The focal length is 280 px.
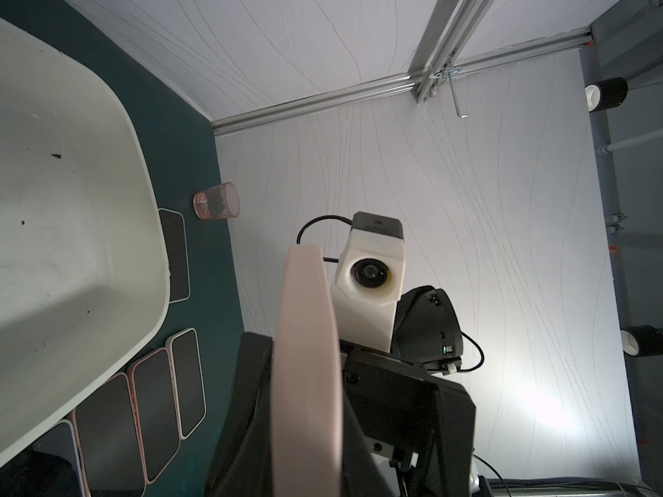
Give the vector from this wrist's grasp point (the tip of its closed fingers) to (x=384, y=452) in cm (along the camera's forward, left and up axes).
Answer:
(7.5, -3.9, -6.5)

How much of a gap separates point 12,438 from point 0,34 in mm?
271

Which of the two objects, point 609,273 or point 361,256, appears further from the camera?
point 609,273

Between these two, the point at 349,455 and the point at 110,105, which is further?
the point at 110,105

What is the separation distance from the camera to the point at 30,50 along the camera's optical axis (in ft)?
0.66

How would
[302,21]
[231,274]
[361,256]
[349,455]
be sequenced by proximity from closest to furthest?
1. [349,455]
2. [361,256]
3. [302,21]
4. [231,274]

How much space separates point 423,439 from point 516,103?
816 mm

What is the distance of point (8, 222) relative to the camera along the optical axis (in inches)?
8.98

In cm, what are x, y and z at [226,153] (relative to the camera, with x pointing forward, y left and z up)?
(76.0, 30.1, 25.3)

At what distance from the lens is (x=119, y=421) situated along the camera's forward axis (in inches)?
12.40

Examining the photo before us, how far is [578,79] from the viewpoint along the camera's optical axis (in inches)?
28.25

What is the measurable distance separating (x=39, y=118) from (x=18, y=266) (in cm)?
14.8

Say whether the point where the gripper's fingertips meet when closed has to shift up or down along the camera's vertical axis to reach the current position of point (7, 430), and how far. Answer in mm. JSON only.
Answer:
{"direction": "down", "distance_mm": 69}

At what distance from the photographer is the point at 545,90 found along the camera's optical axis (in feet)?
2.37

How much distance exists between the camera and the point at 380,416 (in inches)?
6.80

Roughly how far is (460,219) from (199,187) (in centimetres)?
64.3

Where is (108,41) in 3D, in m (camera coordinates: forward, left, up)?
(0.387, 0.343, 0.299)

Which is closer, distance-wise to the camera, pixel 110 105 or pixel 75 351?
pixel 75 351

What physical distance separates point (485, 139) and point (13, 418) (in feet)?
2.97

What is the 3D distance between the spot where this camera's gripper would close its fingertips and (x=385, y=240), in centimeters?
9.2

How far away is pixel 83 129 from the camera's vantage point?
0.29 m

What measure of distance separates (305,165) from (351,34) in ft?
1.01

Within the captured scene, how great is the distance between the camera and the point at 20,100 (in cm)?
23.8

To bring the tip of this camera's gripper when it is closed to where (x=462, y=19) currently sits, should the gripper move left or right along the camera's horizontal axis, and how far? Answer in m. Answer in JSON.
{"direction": "right", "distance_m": 0.219}

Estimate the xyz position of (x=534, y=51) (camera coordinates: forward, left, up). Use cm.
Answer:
(69.4, -47.5, 43.7)

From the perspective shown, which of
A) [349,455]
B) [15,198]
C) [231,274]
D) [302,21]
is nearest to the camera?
[349,455]

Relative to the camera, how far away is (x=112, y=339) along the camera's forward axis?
0.28m
